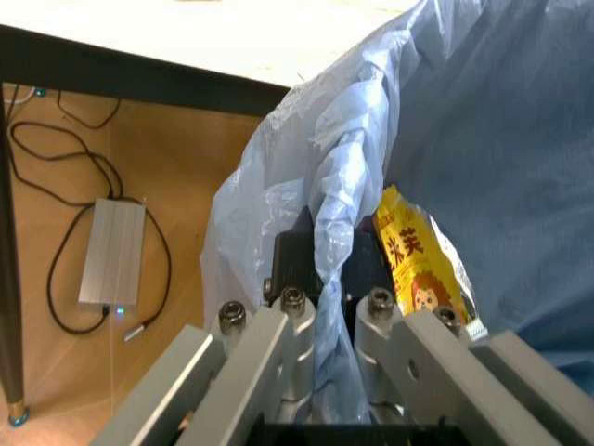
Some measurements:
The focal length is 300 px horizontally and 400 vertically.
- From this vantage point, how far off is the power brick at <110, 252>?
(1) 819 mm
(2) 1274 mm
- 1
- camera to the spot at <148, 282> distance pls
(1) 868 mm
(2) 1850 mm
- 1
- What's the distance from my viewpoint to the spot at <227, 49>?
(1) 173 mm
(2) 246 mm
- 2
